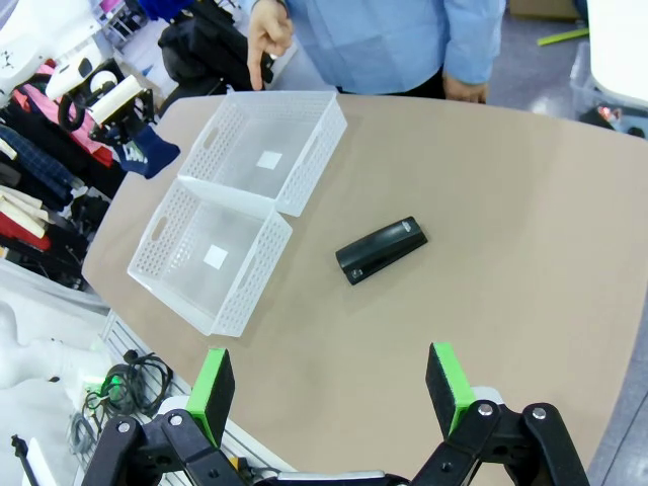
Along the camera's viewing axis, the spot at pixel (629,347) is 12 in out.
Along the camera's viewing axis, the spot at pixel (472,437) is 3 in out.
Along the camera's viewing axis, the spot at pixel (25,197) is 58 in out.
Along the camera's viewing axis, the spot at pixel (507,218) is 17 in out.
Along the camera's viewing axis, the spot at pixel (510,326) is 15 in out.
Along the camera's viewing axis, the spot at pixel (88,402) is 31 in out.
